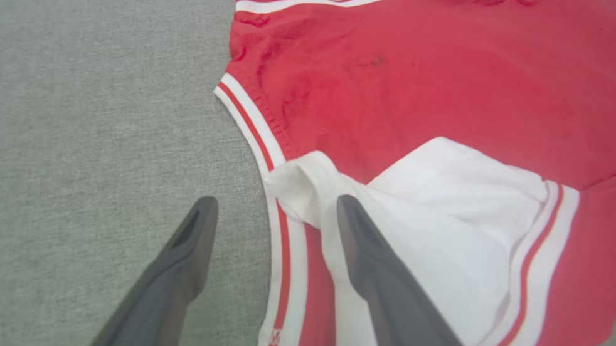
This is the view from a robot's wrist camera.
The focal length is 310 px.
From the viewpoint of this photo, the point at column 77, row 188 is 0.14 m away.
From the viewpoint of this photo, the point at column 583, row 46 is 0.25 m away.
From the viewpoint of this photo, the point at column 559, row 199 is 0.16 m away.
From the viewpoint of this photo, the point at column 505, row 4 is 0.27 m away.
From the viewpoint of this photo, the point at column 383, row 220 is 0.13 m away.
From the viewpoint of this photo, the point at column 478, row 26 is 0.25 m away.
